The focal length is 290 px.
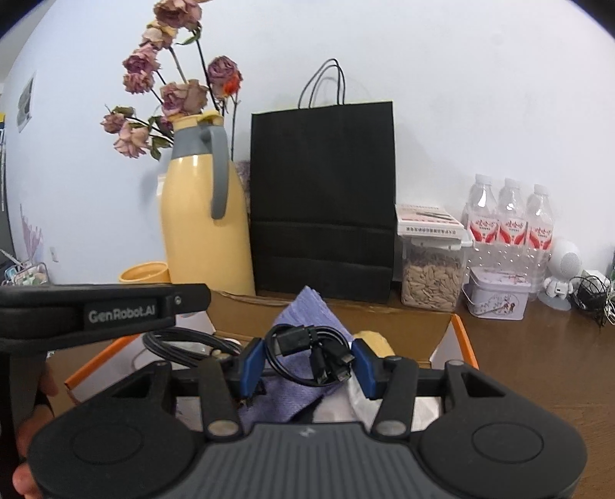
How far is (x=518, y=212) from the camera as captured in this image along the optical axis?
1.355ft

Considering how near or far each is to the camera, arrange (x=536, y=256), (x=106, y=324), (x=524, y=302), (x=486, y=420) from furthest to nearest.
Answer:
(x=536, y=256)
(x=524, y=302)
(x=106, y=324)
(x=486, y=420)

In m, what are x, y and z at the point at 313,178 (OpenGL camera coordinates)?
(0.008, 0.162, -0.449)

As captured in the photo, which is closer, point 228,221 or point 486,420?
point 486,420

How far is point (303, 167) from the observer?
1.474ft

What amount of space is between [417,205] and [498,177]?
17.9 cm

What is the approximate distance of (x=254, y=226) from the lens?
50.9 centimetres

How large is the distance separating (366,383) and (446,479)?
0.061 m

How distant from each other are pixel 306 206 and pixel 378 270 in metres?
0.159

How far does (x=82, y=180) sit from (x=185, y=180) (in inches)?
34.38

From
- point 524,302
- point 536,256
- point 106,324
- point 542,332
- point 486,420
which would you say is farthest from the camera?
point 536,256

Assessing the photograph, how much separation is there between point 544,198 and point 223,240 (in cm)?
56.9

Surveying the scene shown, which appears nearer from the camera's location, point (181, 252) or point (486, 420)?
point (486, 420)

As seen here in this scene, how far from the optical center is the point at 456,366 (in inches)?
3.30

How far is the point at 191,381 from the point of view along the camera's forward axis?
87 mm

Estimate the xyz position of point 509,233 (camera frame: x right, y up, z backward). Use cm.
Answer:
(36.0, 8.0, -41.7)

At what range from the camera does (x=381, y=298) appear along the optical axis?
1.532ft

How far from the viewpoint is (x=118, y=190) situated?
75.0 cm

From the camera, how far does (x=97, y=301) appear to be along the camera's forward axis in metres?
0.082

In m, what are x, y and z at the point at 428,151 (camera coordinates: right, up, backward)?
(0.223, 0.236, -0.464)

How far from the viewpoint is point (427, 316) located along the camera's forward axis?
11.48 inches

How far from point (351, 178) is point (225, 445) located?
0.427m

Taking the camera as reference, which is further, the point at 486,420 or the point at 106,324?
the point at 106,324
